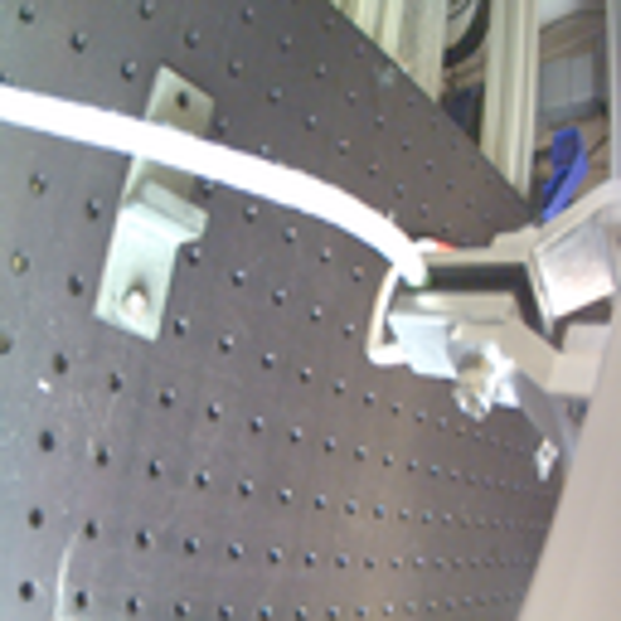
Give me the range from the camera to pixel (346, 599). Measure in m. 0.298 m
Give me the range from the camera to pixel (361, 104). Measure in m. 0.307 m
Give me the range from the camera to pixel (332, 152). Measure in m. 0.292 m
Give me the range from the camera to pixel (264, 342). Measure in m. 0.262 m
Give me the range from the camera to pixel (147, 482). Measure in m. 0.221 m
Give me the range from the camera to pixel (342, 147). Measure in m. 0.302 m
